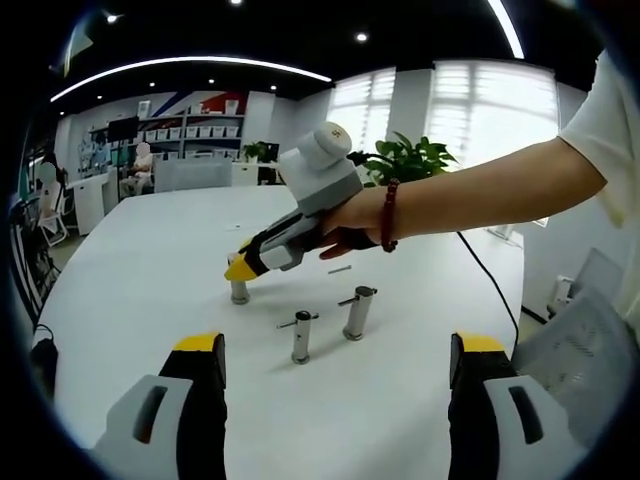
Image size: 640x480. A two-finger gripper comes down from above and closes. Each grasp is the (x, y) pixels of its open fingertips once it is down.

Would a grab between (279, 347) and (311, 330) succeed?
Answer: Yes

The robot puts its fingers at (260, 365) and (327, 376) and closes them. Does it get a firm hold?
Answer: No

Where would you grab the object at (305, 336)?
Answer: [[279, 319], [319, 354]]

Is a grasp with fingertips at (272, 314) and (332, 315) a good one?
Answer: No

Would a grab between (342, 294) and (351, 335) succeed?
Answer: Yes

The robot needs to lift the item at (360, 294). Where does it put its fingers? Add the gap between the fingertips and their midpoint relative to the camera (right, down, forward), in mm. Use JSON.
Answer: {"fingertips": [[338, 301], [372, 328]], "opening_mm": 52, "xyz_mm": [22, 76, 220]}

